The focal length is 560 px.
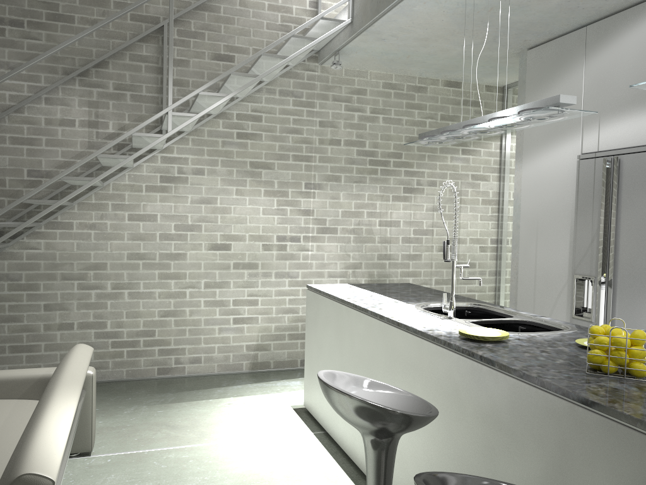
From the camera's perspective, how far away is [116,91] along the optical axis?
16.0 feet

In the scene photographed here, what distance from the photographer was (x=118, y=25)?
16.0 ft

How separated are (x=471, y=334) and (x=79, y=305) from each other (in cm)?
369

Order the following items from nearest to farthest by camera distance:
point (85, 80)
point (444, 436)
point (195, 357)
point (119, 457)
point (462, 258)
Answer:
1. point (444, 436)
2. point (119, 457)
3. point (85, 80)
4. point (195, 357)
5. point (462, 258)

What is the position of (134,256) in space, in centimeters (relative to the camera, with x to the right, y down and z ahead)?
(-169, 13, 500)

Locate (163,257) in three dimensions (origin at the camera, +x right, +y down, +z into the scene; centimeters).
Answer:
(-145, 14, 508)

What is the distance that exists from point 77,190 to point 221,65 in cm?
191

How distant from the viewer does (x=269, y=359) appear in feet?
17.9

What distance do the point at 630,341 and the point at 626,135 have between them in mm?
2423

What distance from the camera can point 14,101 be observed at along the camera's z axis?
15.2 ft

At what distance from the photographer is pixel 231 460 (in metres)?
3.44

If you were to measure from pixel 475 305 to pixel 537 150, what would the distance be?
5.98 ft

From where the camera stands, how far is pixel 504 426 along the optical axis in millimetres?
2037

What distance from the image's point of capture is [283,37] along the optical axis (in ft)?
14.4

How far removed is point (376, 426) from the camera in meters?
1.88

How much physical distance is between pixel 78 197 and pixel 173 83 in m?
1.31

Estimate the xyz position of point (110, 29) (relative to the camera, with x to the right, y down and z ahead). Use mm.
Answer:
(-1840, -1840, 4850)

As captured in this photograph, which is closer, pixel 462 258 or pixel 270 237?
pixel 270 237

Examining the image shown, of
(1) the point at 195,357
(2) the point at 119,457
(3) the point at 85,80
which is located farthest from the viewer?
(1) the point at 195,357

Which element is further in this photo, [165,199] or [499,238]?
[499,238]

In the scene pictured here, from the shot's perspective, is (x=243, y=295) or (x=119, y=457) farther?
(x=243, y=295)

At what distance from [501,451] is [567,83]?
329 cm

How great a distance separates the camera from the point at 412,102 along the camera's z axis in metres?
5.81
